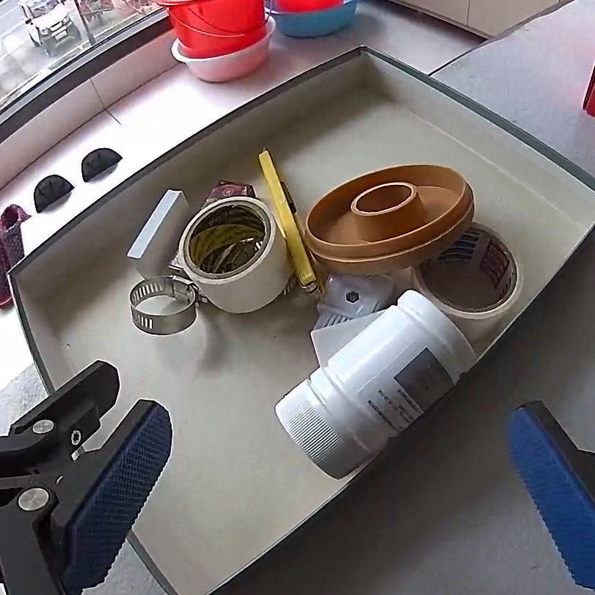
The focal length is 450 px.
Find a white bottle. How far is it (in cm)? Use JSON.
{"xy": [378, 387], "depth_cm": 14.8}
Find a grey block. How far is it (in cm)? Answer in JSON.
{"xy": [158, 233], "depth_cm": 22.8}
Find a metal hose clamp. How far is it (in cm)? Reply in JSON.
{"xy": [162, 303], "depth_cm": 21.9}
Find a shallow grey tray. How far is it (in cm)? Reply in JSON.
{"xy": [554, 189], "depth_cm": 24.3}
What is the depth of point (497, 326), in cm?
20.0
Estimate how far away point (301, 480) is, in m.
0.182
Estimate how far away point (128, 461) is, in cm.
8.7
